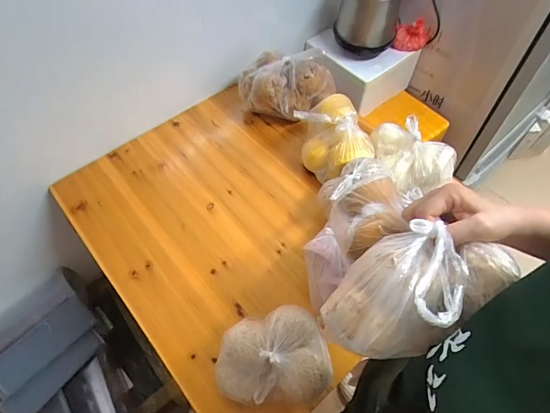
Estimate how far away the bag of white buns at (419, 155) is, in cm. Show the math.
Edge pixels: (384, 123), (433, 189)
True size ≈ 18.1 cm
Size in pixels = √((433 - 384)² + (189 - 123)²) = 82 px
Focal length ≈ 360 px
Distance from the camera = focal length · true size / size in pixels = 360 · 18.1 / 82 = 79.5 cm
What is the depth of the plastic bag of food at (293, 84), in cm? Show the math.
Edge pixels: (238, 85), (335, 85)
True size ≈ 24.9 cm
Size in pixels = 335 - 238 = 97 px
Distance from the camera = focal length · true size / size in pixels = 360 · 24.9 / 97 = 92.4 cm
